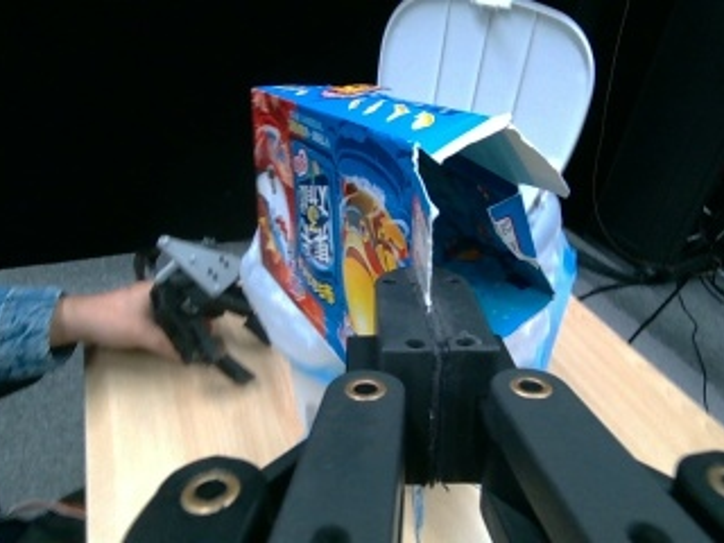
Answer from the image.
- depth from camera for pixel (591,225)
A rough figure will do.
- 183 cm
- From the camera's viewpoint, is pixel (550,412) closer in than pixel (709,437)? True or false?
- true
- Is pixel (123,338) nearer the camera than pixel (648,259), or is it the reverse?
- pixel (123,338)
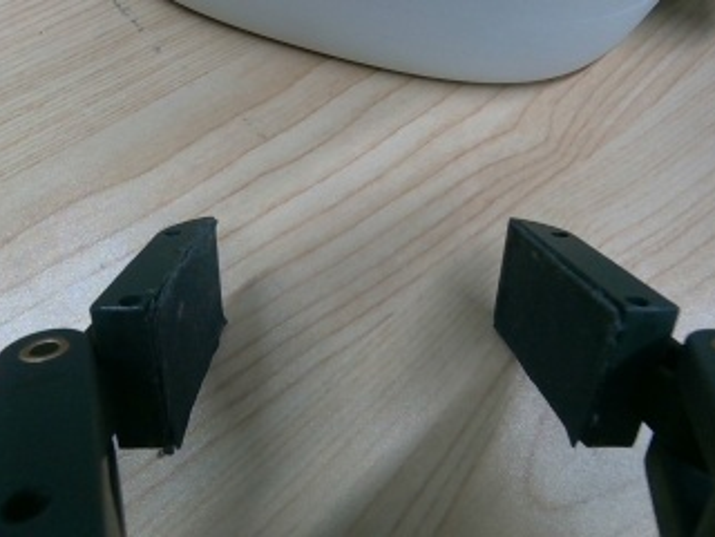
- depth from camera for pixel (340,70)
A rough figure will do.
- 14 cm
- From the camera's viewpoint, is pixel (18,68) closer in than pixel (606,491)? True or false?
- false
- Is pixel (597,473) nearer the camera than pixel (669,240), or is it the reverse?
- pixel (597,473)
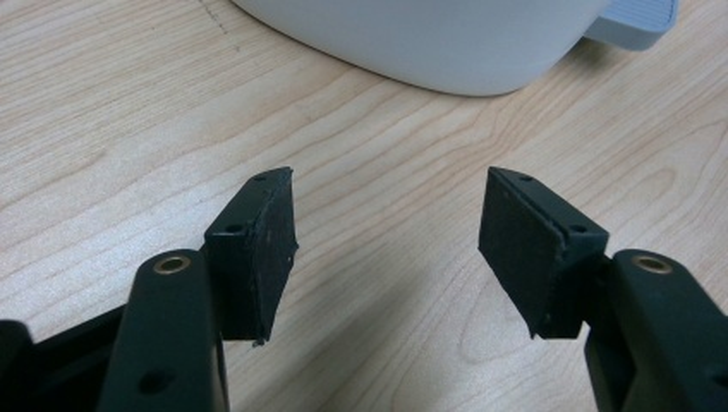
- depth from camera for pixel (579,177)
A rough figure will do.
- 15 cm
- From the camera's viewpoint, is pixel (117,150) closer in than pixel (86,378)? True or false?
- false
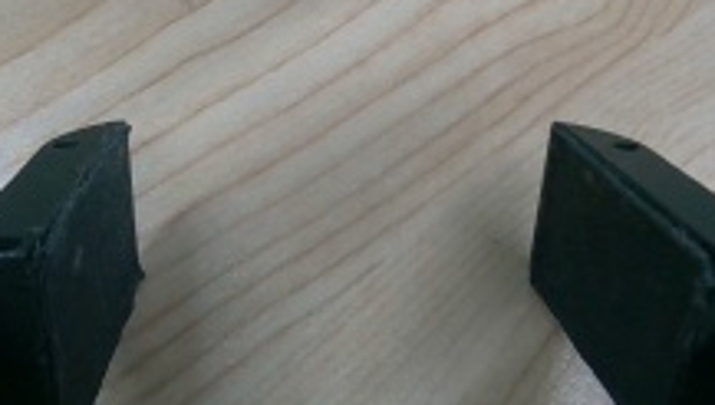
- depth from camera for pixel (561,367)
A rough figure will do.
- 10 cm
